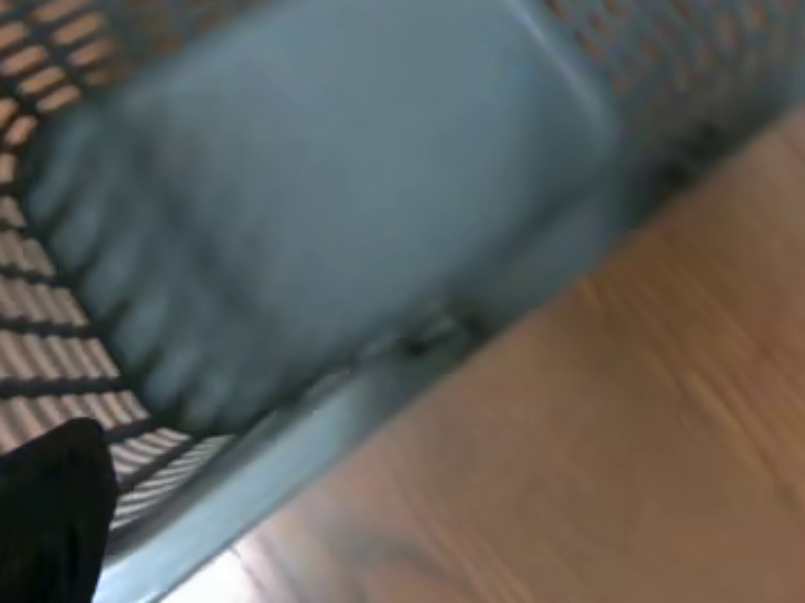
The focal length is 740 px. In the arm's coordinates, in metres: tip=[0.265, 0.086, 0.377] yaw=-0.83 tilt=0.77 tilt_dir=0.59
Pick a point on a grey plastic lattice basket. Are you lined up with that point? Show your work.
Grey plastic lattice basket: pixel (234, 75)
Going straight down, the gripper lands at: (364, 438)
Gap right in the image: about -0.099 m
Gap up in the image: about 0.228 m
Image right, in the arm's axes = (cos(yaw), sin(yaw)) = (cos(-0.83), sin(-0.83)) = (0.675, -0.738)
Image up, in the arm's axes = (-sin(yaw), cos(yaw)) = (0.738, 0.675)
Move = gap right * image right + gap up * image up = -0.099 * (0.675, -0.738) + 0.228 * (0.738, 0.675) = (0.101, 0.227) m
New position = tip + move = (0.265, 0.086) + (0.101, 0.227) = (0.366, 0.313) m
Distance to move = sqrt(0.101^2 + 0.227^2) = 0.248 m
Lined up (within 0.02 m)? 0.248 >= 0.02, so no
